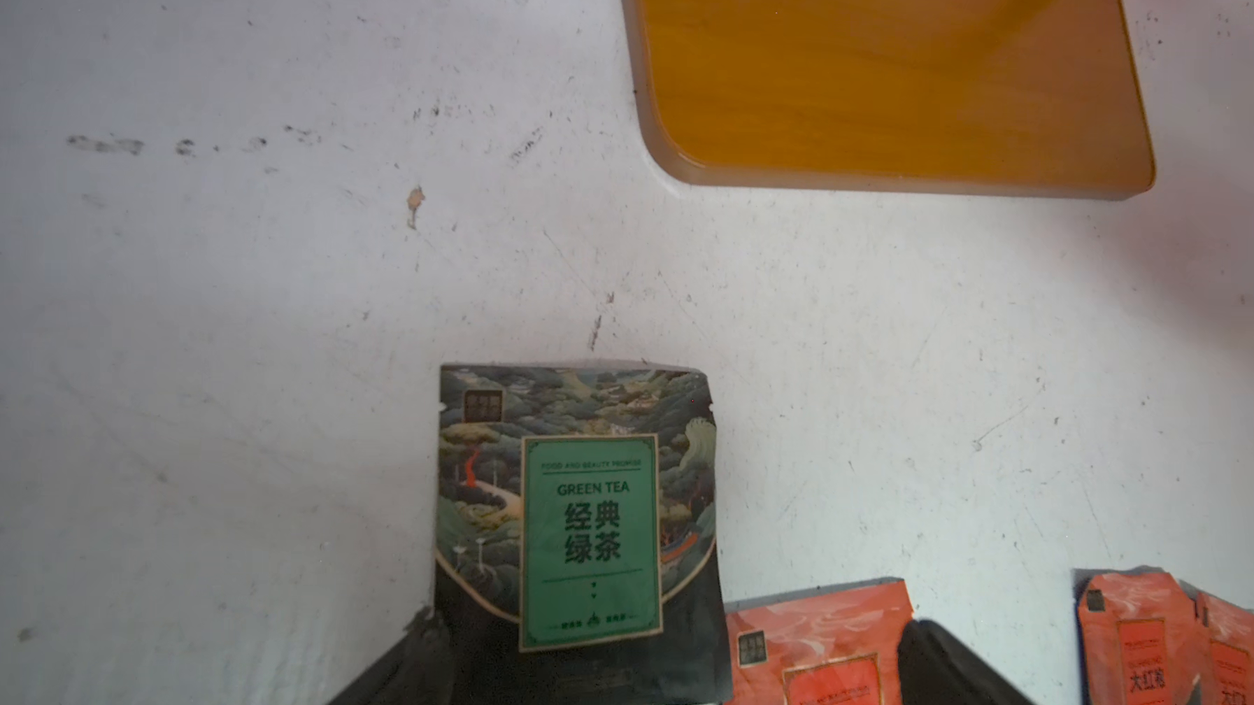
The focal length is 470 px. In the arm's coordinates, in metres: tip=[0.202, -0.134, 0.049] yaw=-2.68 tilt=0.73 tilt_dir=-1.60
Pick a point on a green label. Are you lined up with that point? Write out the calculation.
Green label: at (589, 480)
Spot straight below the gripper: (621, 598)
Offset right in the image ~ -0.009 m
Offset up in the image ~ 0.029 m
Image right, in the arm's axes = (cos(yaw), sin(yaw)) = (cos(-2.68), sin(-2.68)) = (-0.895, -0.445)
Image up, in the arm's axes = (-sin(yaw), cos(yaw)) = (0.445, -0.895)
Move = offset right * image right + offset up * image up = -0.009 * (-0.895, -0.445) + 0.029 * (0.445, -0.895) = (0.021, -0.022) m
Goal = tip + move = (0.202, -0.134) + (0.021, -0.022) = (0.223, -0.156) m
Distance to move = sqrt(0.021**2 + (-0.022)**2) = 0.030 m
Lined up (within 0.02 m)? 0.030 >= 0.02, so no
